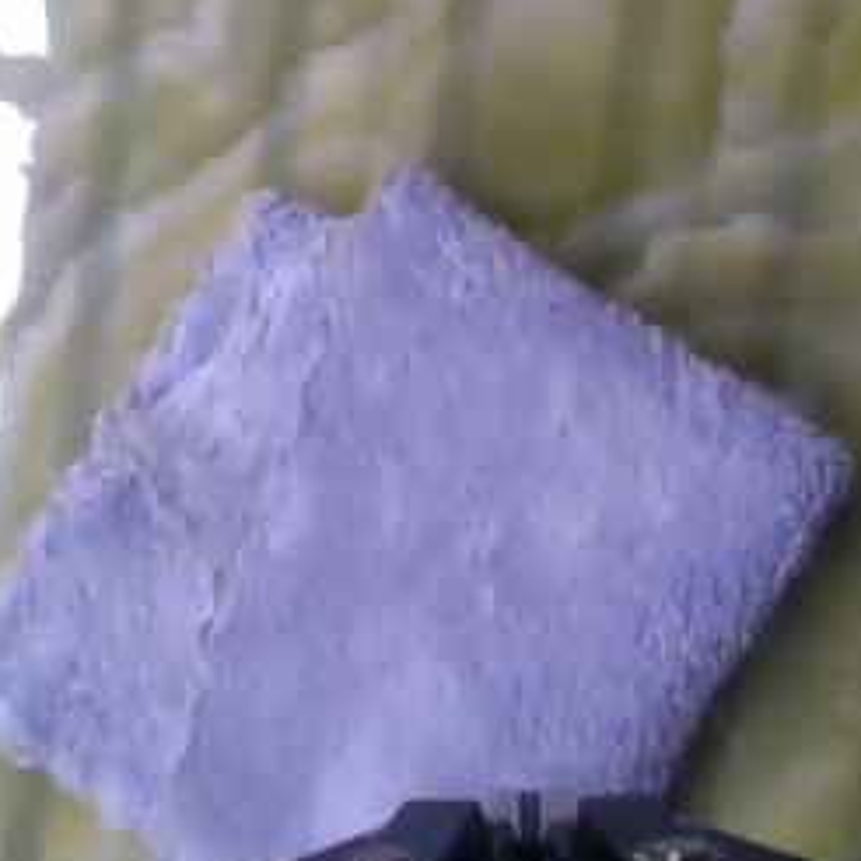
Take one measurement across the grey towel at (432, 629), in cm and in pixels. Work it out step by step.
Physical size: about 15.3 cm
Edges: (110, 413), (662, 784)
Size in pixels = sqrt((662 - 110)^2 + (784 - 413)^2) = 665 px
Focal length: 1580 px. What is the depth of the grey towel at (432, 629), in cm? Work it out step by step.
Depth = focal length * physical size / size in pixels = 1580 * 15.3 / 665 = 36.4 cm
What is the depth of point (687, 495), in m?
0.329
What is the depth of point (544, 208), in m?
0.367
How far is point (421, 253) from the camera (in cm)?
34.4
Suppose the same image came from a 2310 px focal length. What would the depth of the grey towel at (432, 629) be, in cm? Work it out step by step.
Depth = focal length * physical size / size in pixels = 2310 * 15.3 / 665 = 53.1 cm
